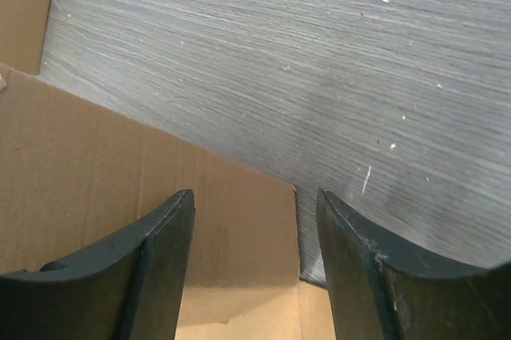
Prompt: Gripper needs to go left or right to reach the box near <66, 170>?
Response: left

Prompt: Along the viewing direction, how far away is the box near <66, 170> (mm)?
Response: 119 mm

